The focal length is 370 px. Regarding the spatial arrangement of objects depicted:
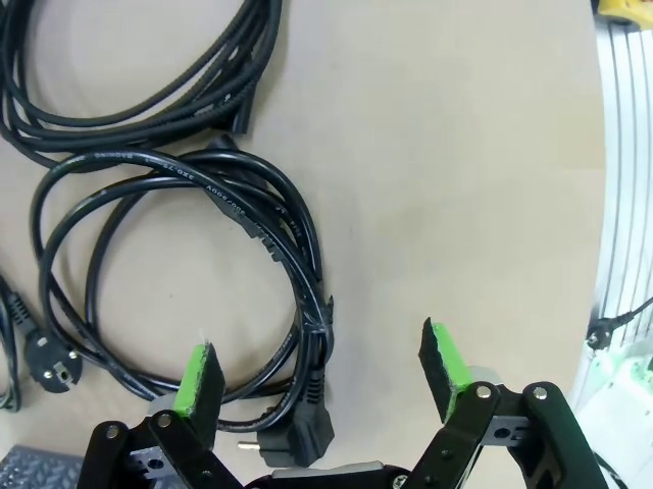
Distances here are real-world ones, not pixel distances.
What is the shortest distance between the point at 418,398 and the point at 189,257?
157 millimetres

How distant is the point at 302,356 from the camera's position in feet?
0.571

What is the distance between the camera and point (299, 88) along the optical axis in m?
0.155

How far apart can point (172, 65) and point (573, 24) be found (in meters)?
0.214

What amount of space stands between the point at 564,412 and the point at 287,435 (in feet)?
0.460

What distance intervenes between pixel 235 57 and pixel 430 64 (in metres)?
0.088

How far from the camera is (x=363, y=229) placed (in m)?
0.176

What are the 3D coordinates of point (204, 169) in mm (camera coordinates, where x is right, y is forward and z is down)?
(-48, 138, -32)

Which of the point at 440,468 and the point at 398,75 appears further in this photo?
the point at 398,75

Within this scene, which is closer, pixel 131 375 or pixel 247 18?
pixel 247 18

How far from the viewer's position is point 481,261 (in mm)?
185

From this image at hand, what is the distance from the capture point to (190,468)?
73 millimetres

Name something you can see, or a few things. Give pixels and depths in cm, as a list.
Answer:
- plug (303, 440): 17.9 cm

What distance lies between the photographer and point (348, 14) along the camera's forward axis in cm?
14.5

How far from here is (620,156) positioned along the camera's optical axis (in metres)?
0.311

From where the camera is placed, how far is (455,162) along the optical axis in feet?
0.553

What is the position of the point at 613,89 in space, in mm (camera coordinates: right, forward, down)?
(312, 288, -176)
